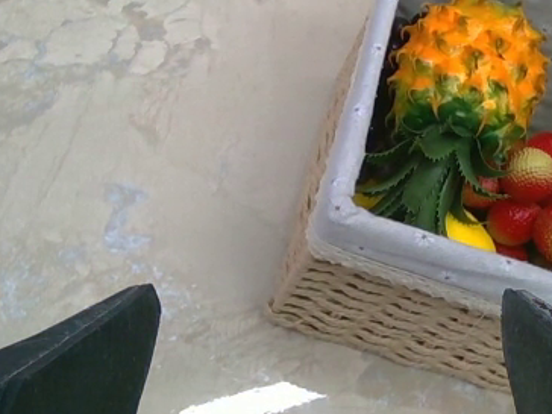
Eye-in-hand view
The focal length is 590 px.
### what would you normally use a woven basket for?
holding or carrying things

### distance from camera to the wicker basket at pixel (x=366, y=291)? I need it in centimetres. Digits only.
36

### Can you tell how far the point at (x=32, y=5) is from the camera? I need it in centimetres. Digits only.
54

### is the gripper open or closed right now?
it's open

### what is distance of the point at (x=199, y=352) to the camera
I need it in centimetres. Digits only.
43

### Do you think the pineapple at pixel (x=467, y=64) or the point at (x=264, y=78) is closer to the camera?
pineapple at pixel (x=467, y=64)

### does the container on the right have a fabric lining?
yes, it does

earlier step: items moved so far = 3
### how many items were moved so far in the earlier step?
3 items had been moved so far.

